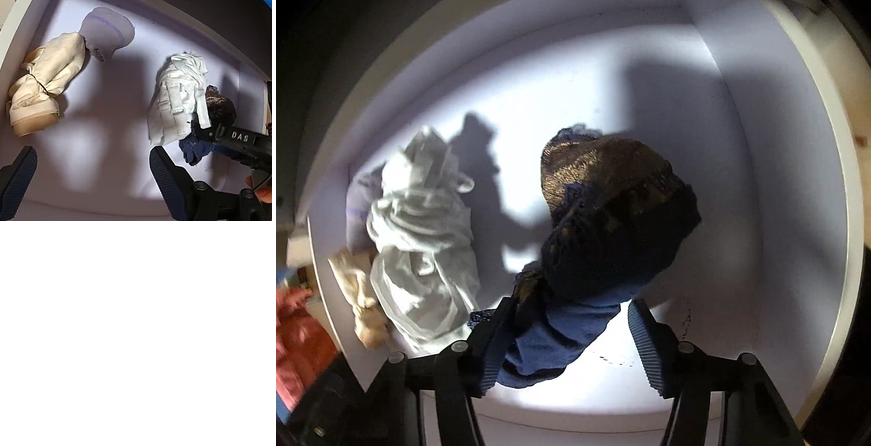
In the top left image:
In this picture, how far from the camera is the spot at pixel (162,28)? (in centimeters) 29.2 cm
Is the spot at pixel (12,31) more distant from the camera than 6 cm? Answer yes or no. yes
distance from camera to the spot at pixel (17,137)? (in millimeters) 184 mm
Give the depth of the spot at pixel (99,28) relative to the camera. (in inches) 8.3 in
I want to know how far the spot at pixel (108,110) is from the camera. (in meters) 0.238 m
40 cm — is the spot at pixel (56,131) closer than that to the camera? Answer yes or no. yes
